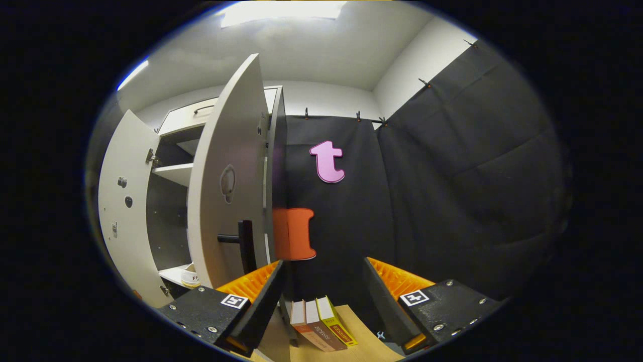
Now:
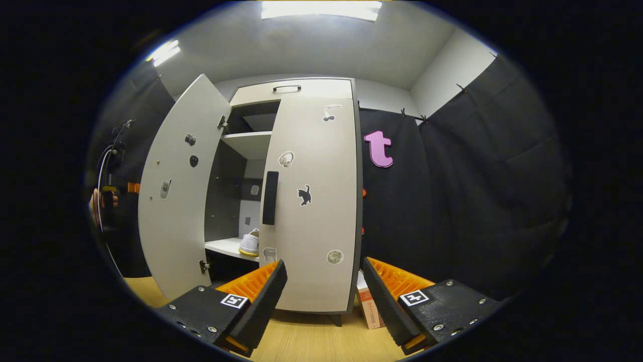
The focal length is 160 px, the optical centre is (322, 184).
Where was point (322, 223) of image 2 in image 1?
hidden
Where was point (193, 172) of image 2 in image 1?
[130, 212]
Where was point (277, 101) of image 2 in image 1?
[202, 125]
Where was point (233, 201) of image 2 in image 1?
[181, 230]
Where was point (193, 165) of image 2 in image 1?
[129, 205]
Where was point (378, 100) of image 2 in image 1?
[334, 105]
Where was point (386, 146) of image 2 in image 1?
[336, 157]
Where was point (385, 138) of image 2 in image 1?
[335, 149]
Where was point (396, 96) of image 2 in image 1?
[355, 98]
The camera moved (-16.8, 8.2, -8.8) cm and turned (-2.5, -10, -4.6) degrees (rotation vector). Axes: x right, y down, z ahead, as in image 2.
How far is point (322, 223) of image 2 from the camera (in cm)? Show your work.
Match in image 1: hidden, so can't triangulate
Depth ≈ 38.6 cm
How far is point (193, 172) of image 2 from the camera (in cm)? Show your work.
Match in image 1: (130, 212)
Lens distortion: too large to triangulate
Depth ≈ 39.9 cm
